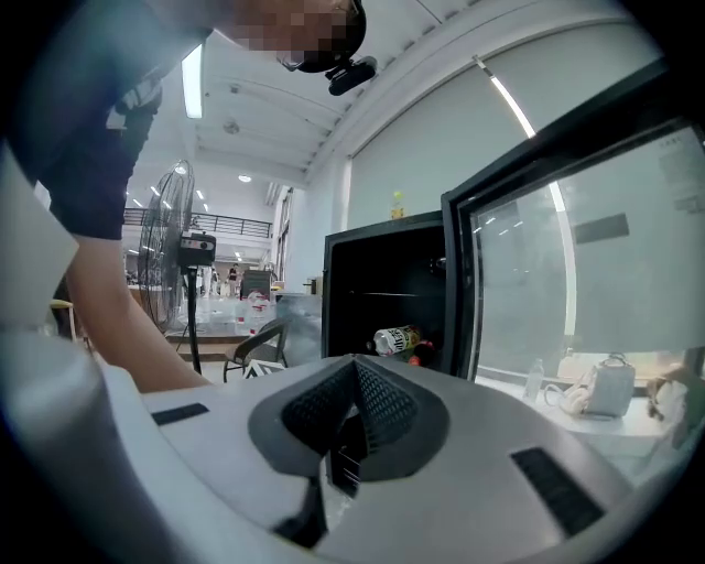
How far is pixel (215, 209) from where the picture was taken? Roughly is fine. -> 5.20 m, roughly.
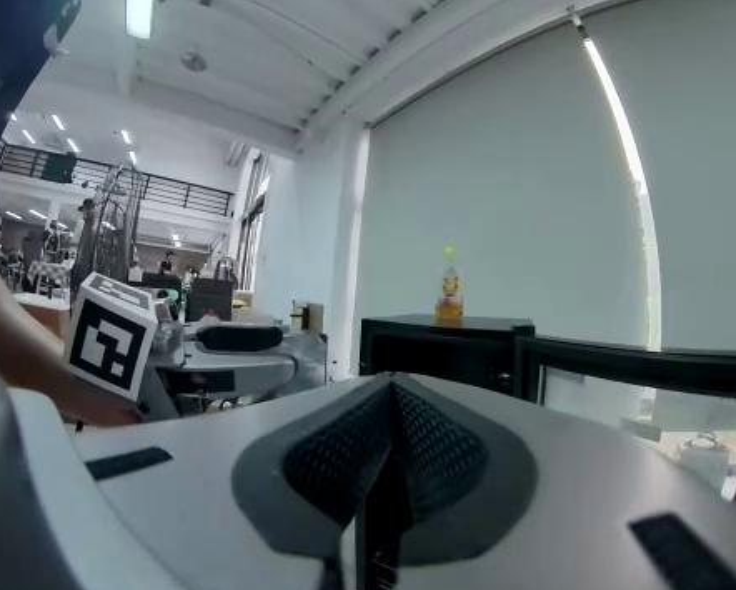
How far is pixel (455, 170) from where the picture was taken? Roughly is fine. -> 1.23 m, roughly.
